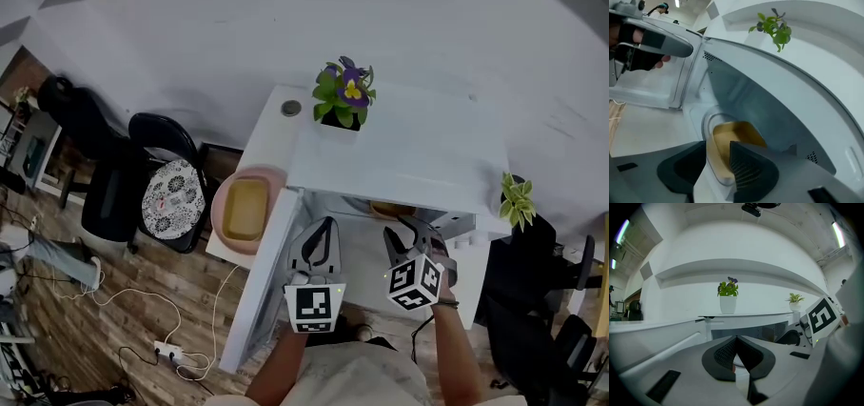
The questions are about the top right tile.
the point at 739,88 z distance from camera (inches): 15.1
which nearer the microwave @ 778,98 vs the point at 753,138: microwave @ 778,98
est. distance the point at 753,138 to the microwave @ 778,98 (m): 0.190
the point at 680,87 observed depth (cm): 19.6
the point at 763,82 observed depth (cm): 8.2
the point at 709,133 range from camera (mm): 210
